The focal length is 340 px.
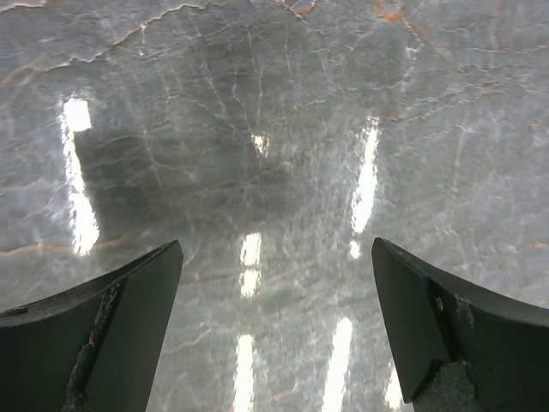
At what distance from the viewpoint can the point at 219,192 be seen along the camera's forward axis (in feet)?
0.53

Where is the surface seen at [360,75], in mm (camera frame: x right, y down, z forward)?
(41, -65, 166)

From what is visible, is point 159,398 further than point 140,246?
Yes

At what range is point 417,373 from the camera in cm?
10.1

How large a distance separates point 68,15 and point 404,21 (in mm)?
148

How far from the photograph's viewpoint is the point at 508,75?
0.645 feet

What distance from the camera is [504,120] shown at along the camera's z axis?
0.676ft

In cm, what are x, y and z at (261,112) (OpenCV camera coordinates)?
(-0.8, -4.4, 15.6)

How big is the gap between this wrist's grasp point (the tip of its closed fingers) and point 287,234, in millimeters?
31

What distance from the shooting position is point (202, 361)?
0.19 metres

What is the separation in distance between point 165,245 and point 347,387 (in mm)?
174

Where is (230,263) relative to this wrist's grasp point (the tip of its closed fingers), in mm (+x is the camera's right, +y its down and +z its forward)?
(-24, 11, 24)

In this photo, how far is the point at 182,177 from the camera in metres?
0.15

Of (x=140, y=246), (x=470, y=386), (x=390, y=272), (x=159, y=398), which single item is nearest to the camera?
(x=470, y=386)

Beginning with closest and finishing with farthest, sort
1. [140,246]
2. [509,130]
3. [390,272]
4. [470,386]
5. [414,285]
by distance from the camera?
[470,386], [414,285], [390,272], [140,246], [509,130]

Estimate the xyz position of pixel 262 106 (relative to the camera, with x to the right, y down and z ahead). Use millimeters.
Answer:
(-8, -46, 155)

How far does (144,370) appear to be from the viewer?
0.355ft

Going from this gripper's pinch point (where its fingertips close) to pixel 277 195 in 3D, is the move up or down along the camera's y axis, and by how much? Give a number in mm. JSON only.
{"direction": "up", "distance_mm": 25}

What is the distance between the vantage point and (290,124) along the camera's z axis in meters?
0.16

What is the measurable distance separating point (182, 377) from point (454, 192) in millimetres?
195

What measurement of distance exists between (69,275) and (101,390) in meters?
0.08

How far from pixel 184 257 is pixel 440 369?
4.69 inches

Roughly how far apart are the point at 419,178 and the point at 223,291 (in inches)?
5.11

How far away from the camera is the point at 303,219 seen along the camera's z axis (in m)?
0.18

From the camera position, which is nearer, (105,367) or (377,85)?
(105,367)

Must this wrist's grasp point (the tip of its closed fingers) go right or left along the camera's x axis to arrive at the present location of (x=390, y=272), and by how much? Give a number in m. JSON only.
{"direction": "right", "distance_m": 0.043}

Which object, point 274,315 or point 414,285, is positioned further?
point 274,315
